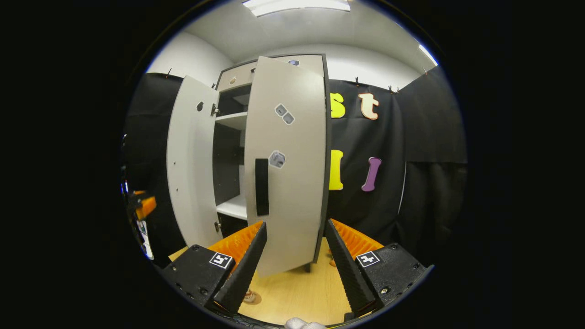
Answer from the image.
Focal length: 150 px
Which is nearest the camera out of the surface at (175, 184) and the surface at (223, 123)? Answer: the surface at (175, 184)
How far from the surface at (176, 126) is the surface at (373, 228)? Answer: 149.2 centimetres
Please report the distance between the lens and the surface at (373, 228). Answer: 100.3 centimetres
